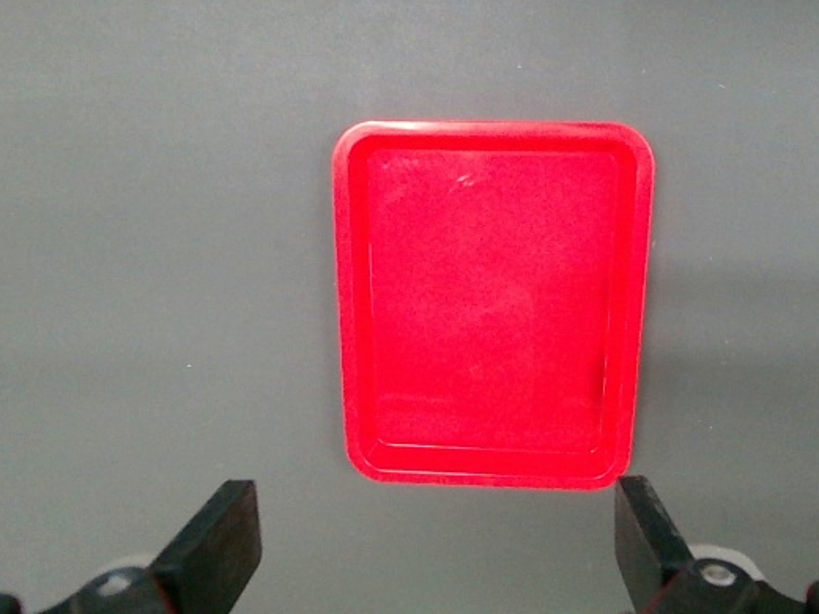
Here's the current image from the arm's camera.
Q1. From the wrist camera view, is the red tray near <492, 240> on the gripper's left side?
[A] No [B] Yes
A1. [A]

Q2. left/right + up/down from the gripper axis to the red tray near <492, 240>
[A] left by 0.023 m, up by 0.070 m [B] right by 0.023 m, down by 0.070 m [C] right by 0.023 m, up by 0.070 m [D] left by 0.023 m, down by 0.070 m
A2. [C]

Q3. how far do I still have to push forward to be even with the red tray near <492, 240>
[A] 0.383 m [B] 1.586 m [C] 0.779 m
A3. [A]

